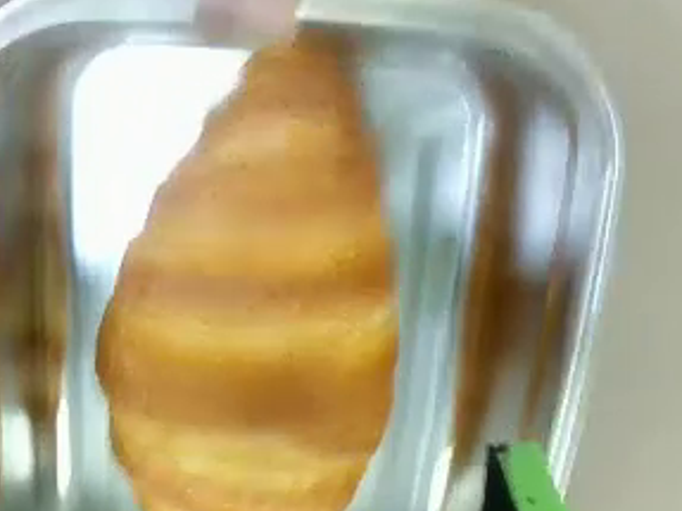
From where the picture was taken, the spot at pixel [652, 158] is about 216 mm away.
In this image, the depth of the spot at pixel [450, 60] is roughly 188 mm.
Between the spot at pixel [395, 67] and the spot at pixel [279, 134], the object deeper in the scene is the spot at pixel [395, 67].
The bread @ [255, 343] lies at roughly 172 mm from the camera.
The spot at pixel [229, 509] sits 185 mm from the camera.
